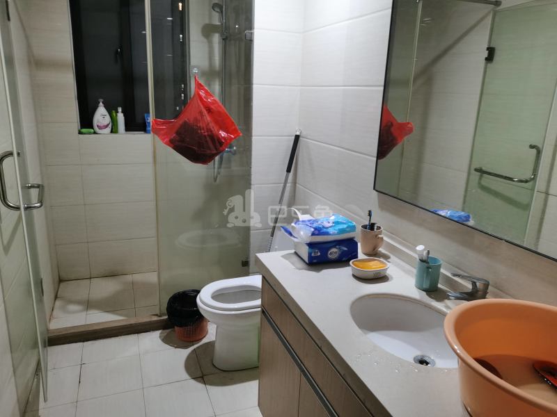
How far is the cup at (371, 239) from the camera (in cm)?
175.6
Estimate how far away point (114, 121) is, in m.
3.187
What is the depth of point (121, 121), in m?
3.176
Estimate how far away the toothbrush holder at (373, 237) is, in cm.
175.6
